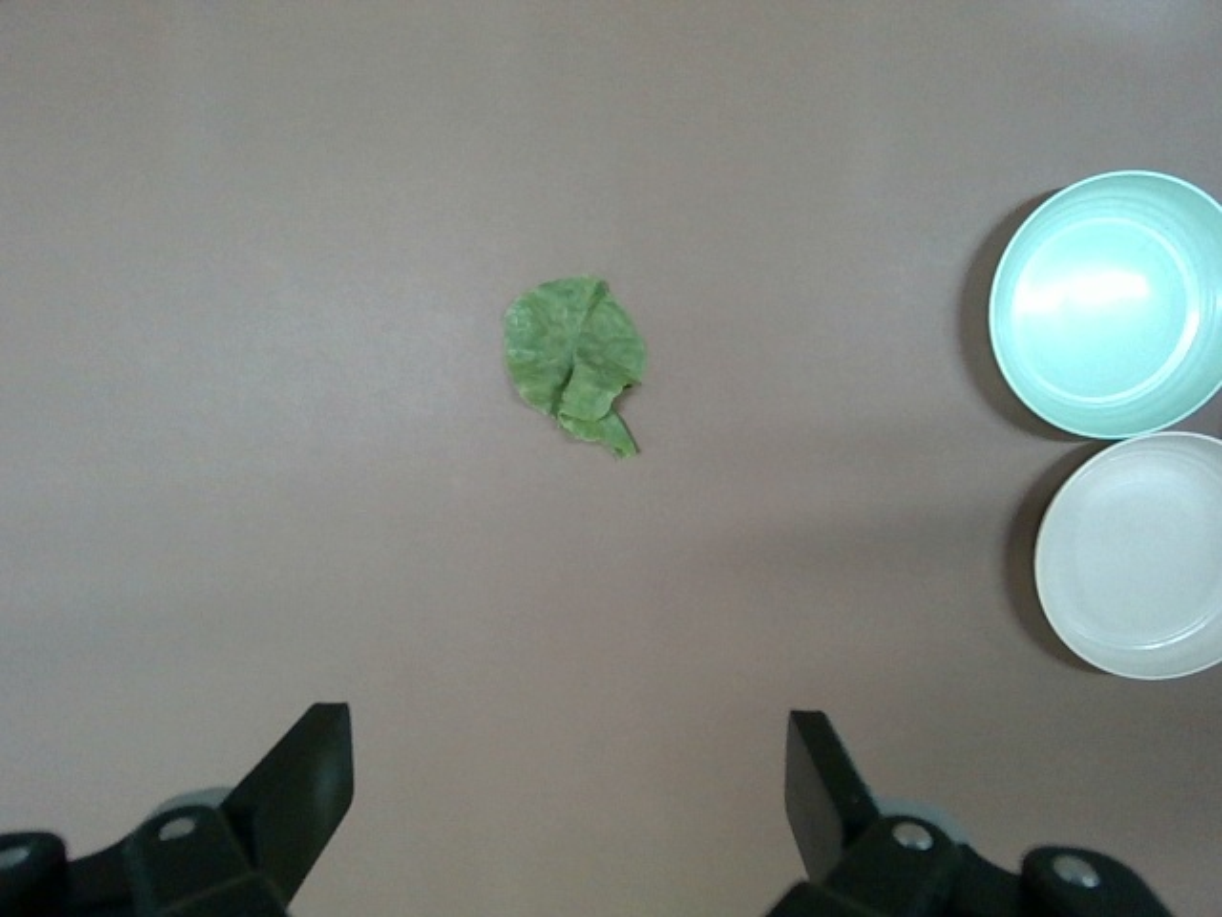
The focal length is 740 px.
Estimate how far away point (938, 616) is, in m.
0.60
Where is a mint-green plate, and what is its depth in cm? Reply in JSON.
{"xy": [1104, 310], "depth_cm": 57.1}
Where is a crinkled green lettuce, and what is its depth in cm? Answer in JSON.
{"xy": [575, 348], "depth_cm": 58.1}
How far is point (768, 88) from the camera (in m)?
0.56
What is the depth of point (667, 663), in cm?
61.2
